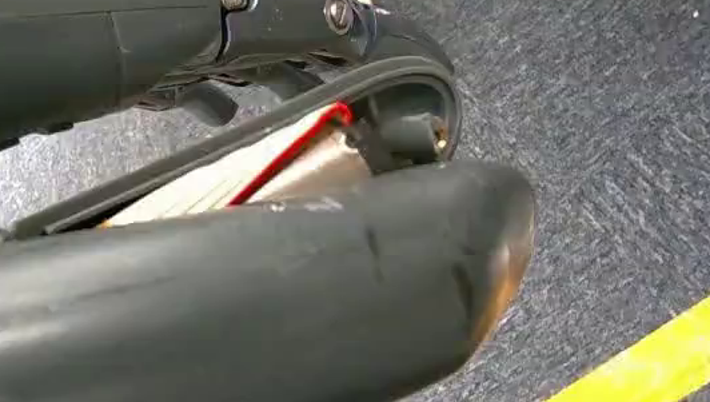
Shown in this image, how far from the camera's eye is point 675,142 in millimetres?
594

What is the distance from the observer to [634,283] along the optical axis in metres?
0.555

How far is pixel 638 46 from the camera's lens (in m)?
0.661

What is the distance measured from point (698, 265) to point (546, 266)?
13.1 centimetres

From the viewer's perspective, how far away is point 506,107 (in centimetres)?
71.4

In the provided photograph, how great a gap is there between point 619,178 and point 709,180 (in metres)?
0.076

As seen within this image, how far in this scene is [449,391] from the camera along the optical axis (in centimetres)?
59.5

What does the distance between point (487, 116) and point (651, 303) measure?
288mm

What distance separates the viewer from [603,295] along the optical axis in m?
0.563

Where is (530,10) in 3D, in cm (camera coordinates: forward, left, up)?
(76.0, -22.3, 24.5)

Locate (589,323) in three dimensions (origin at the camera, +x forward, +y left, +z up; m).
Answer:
(0.559, -0.220, -0.117)

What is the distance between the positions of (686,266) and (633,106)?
18.4 centimetres

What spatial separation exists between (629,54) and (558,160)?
0.144 meters

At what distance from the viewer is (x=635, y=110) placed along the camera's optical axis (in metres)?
0.629

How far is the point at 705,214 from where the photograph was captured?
55.2 centimetres

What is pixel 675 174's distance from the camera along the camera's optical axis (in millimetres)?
580

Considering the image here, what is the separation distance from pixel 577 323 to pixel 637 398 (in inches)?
3.20

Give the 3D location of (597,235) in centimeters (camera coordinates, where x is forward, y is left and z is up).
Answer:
(59.1, -23.9, -3.5)
